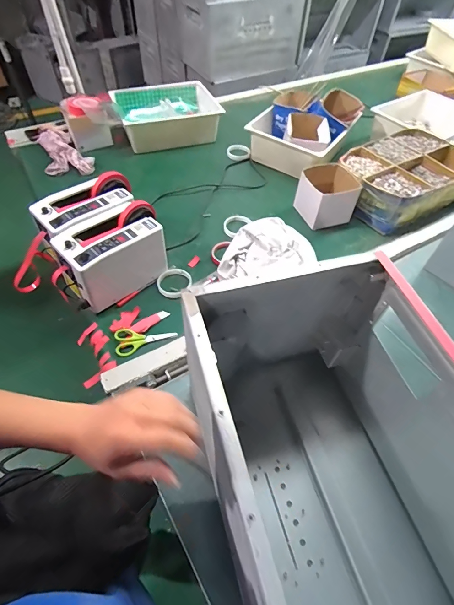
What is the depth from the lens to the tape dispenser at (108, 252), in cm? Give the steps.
Edges: (66, 280), (163, 227)
True span parallel to the image plane ≈ 25.6 cm
Apparent span = √((163 - 66)² + (280 - 227)²) = 111 px
Focal length ≈ 340 px
Depth = focal length × true span / apparent span = 340 × 25.6 / 111 = 78.4 cm
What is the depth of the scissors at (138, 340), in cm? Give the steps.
Edges: (113, 336), (176, 336)
True span parallel to the image plane ≈ 13.6 cm
Apparent span = 176 - 113 = 63 px
Depth = focal length × true span / apparent span = 340 × 13.6 / 63 = 73.4 cm
